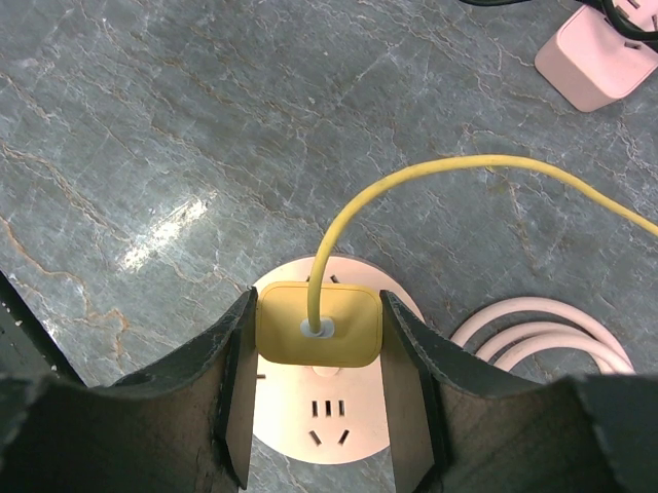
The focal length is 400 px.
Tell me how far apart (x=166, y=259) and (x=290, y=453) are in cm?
12.0

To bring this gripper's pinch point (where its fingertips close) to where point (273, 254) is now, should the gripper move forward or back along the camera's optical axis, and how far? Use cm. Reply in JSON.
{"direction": "forward", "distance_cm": 6.9}

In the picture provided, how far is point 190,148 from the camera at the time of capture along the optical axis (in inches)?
8.61

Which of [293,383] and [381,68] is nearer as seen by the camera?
[293,383]

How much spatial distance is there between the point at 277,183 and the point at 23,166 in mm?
144

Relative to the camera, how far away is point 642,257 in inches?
8.24

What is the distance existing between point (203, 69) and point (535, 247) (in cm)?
20.2

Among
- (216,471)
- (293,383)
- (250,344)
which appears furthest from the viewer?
(293,383)

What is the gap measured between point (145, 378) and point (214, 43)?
19.7cm

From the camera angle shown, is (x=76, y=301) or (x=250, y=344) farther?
(x=76, y=301)

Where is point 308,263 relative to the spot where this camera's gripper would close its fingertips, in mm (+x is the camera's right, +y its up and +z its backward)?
(-7, 13, -56)

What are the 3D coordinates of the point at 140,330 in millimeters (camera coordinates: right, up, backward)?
(-104, -46, -223)

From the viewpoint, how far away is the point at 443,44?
0.211m

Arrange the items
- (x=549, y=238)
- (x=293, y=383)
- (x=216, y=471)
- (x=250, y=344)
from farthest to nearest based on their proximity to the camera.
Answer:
(x=549, y=238)
(x=293, y=383)
(x=250, y=344)
(x=216, y=471)

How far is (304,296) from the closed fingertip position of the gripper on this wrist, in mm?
17

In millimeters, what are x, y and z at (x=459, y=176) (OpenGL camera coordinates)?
(70, 38, -213)

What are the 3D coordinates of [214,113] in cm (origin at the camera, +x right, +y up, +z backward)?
(-6.1, 7.3, -21.8)

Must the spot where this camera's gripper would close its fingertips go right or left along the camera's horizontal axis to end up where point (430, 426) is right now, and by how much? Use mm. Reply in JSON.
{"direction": "right", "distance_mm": 20}

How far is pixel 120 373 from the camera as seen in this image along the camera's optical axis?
224mm

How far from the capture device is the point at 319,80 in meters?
0.215

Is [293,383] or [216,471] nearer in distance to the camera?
[216,471]

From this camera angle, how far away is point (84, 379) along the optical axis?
225mm

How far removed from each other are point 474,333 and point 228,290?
13.4 cm

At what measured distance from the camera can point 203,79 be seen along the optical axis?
0.217 meters

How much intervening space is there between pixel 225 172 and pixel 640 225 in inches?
8.69

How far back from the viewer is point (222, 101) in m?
0.217

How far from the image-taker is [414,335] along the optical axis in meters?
0.102
